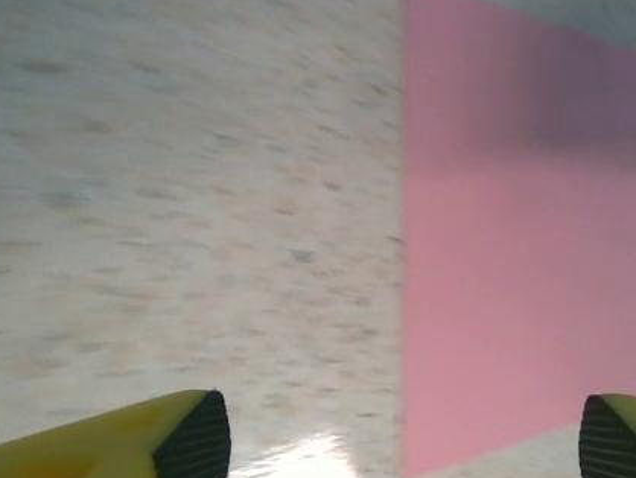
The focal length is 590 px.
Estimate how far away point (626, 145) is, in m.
0.32
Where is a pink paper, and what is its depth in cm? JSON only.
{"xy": [533, 215], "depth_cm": 26.8}
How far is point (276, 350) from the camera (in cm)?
18.9
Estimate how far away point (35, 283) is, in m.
0.15
